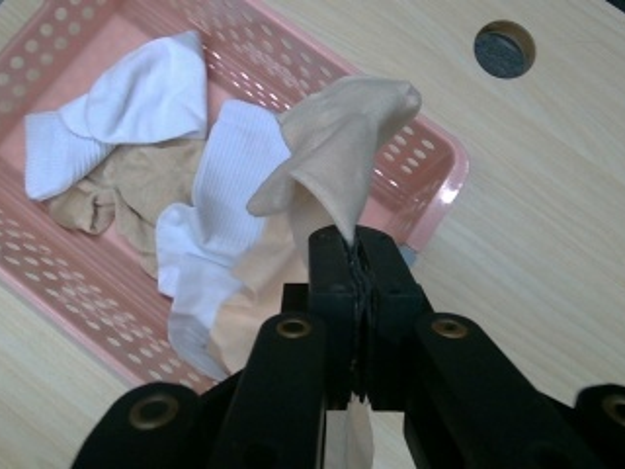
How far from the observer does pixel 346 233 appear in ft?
0.362

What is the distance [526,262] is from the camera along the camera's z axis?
31.4 centimetres

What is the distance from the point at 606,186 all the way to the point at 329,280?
0.329 metres

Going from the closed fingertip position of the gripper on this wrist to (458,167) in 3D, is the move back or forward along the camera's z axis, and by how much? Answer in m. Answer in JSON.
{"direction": "forward", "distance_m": 0.123}

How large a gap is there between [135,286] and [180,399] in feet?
0.878

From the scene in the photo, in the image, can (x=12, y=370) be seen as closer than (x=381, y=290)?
No

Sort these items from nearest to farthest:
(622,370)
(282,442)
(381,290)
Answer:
(282,442) → (381,290) → (622,370)

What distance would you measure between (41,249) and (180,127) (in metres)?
0.123

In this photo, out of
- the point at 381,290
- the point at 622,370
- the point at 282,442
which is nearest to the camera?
the point at 282,442

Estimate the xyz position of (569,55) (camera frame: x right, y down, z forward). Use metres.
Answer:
(0.202, -0.141, 0.333)

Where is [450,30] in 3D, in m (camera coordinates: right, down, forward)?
(0.109, -0.161, 0.334)

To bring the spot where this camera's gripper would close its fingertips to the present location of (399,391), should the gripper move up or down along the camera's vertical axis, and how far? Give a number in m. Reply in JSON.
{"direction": "down", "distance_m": 0.023}

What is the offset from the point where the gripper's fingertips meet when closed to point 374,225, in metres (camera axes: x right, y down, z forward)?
(0.037, -0.013, 0.201)

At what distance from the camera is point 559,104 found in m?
0.329

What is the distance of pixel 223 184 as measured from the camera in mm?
297

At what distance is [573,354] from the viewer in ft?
1.009

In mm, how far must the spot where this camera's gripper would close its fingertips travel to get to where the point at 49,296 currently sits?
195

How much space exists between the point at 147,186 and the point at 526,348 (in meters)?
0.293

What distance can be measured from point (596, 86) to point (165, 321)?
0.373 m

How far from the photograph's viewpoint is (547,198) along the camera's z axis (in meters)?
0.320

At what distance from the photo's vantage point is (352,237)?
0.363ft

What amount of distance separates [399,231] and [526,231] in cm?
12.2

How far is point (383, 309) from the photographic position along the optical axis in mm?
76

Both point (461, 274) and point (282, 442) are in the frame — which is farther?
point (461, 274)

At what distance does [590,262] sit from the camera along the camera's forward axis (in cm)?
31.5

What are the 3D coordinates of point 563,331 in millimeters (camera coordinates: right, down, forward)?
(183, 71, 309)
